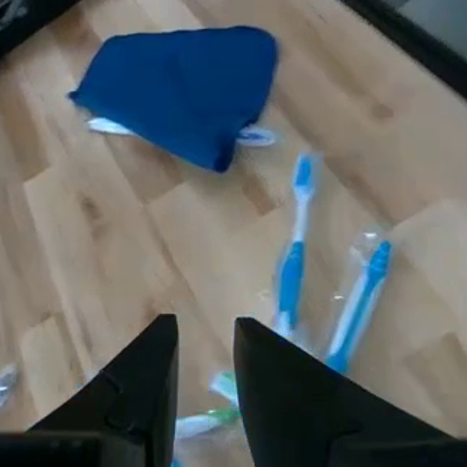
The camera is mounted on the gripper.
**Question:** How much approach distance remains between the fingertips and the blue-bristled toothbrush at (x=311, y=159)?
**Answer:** Approximately 24.4 cm.

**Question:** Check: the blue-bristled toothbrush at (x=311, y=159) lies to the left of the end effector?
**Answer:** No.

